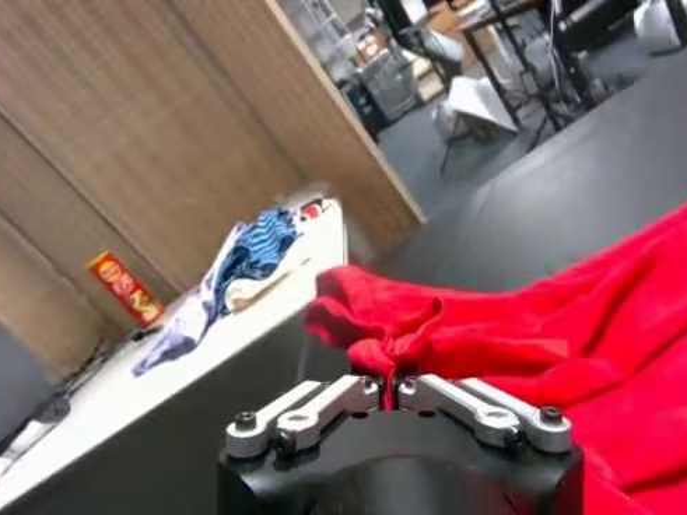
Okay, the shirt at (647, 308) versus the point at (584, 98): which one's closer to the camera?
the shirt at (647, 308)
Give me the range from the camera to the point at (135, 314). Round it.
118 cm
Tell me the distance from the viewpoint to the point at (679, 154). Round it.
34 cm
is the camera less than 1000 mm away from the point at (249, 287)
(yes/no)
yes
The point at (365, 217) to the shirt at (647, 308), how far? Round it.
90 cm
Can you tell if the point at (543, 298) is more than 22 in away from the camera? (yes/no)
no
